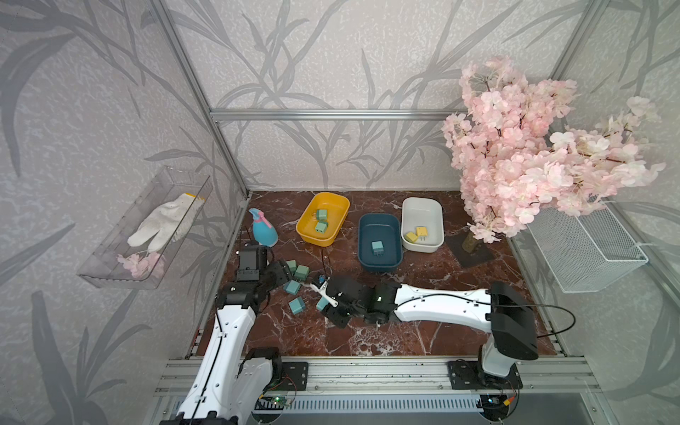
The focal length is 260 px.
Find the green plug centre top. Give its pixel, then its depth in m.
(321, 227), 1.064 m
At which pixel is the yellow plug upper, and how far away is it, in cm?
(422, 232), 105.1 cm
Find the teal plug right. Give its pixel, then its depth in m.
(377, 247), 0.999 m
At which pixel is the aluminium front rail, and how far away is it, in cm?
(542, 376), 76.6 cm
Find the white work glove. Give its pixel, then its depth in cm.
(169, 221), 69.4 cm
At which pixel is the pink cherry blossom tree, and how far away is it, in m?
(513, 165), 0.535 m
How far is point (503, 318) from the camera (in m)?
0.429
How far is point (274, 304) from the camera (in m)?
0.892
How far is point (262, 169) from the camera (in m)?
1.184
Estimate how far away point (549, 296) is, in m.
0.928
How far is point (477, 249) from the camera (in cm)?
99.0
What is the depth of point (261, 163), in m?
1.152
